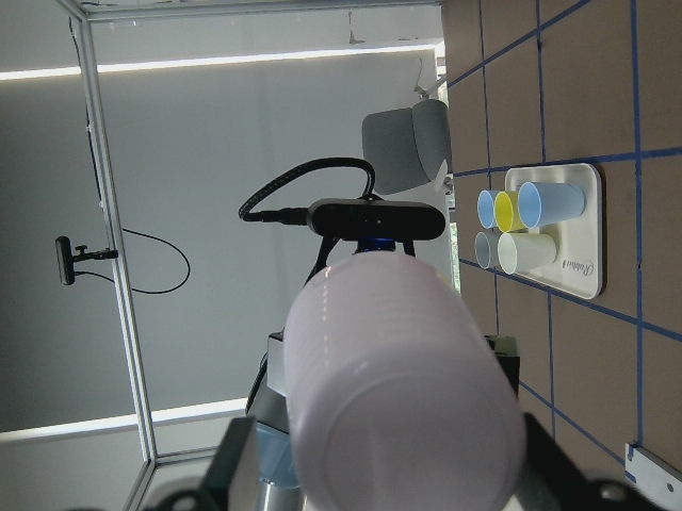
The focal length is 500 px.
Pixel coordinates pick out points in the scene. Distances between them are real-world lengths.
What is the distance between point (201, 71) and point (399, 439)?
2.129 m

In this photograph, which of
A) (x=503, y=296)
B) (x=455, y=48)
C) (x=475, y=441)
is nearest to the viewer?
(x=475, y=441)

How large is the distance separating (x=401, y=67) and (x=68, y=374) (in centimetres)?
213.1

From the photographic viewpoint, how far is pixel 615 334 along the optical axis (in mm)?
770

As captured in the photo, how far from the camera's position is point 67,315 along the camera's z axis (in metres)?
2.377

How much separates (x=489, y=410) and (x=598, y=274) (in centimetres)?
76.2

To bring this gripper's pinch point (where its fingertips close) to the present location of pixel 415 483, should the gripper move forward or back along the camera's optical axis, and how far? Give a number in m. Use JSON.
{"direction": "back", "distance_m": 0.036}

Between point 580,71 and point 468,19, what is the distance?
0.477 meters

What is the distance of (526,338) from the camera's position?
3.473ft

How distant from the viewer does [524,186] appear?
0.840 m

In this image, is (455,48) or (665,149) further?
(455,48)

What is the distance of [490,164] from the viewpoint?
114.0 cm

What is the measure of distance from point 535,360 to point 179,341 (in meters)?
1.616

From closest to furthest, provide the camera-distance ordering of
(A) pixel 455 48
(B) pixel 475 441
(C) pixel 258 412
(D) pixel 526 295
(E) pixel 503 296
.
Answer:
(B) pixel 475 441 < (C) pixel 258 412 < (D) pixel 526 295 < (E) pixel 503 296 < (A) pixel 455 48

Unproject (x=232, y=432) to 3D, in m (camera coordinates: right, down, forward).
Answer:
(-0.031, 0.050, 0.139)

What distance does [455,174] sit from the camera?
1358mm

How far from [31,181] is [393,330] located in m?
2.589

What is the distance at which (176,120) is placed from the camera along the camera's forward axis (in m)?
2.035

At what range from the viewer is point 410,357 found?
11.9 cm

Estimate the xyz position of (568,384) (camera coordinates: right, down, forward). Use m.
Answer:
(0.418, 0.240, 0.919)

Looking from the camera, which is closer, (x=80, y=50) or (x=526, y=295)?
(x=526, y=295)

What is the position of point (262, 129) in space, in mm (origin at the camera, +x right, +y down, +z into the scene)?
(-336, -527, 2067)

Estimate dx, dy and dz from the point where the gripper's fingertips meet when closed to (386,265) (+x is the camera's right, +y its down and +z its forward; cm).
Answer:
(0.2, -5.4, 0.3)

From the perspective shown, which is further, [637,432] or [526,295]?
[526,295]

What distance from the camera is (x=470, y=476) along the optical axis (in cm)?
12.4

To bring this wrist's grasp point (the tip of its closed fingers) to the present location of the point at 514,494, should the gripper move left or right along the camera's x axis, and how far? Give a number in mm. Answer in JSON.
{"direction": "right", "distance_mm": 37}

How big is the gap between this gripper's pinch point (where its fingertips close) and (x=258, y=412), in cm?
19.2
